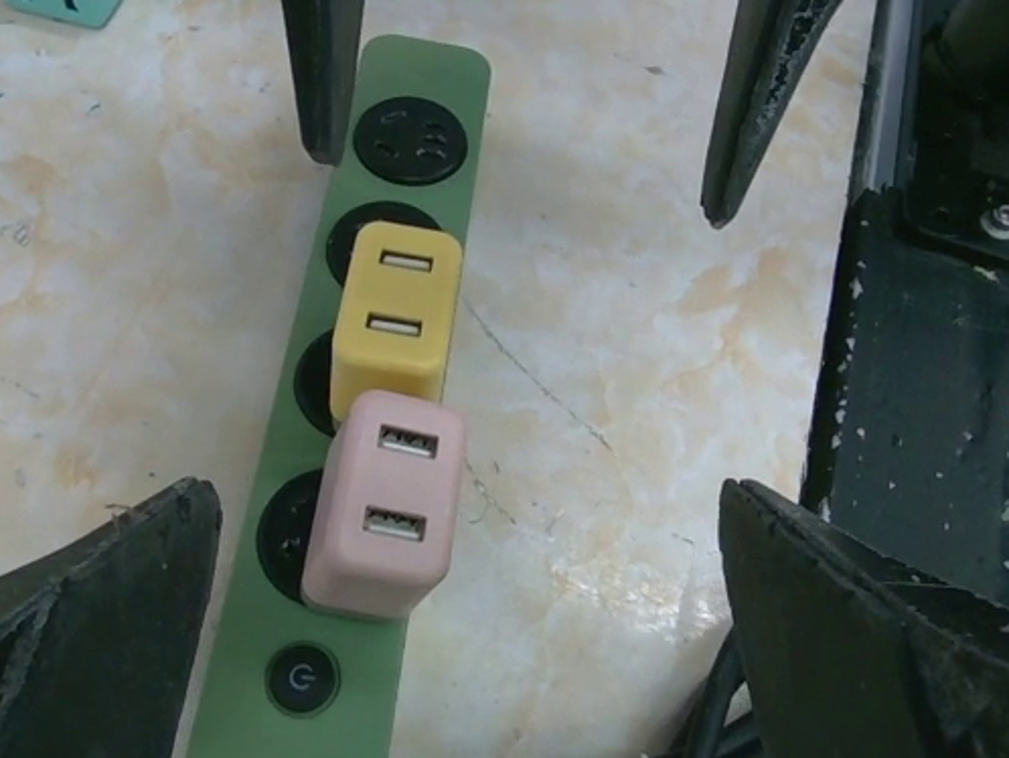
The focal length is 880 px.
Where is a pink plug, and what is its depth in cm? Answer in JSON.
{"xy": [377, 562], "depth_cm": 17.2}
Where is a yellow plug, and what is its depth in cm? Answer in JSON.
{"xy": [406, 258], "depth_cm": 20.8}
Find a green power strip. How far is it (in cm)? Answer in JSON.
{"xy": [298, 692], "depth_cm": 20.3}
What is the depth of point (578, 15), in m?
0.365
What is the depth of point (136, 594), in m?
0.112
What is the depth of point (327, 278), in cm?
26.0
